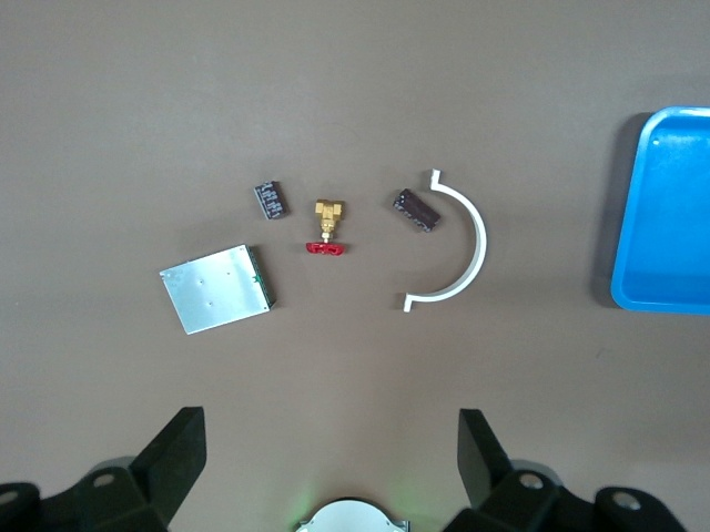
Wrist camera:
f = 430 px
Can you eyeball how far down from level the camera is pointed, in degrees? 76
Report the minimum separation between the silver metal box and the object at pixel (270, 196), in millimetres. 47
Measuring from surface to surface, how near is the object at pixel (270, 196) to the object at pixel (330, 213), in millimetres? 37
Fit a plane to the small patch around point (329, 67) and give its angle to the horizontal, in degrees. 0
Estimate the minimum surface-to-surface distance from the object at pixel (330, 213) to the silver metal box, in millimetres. 74
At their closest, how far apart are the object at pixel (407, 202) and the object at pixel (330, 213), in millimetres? 68
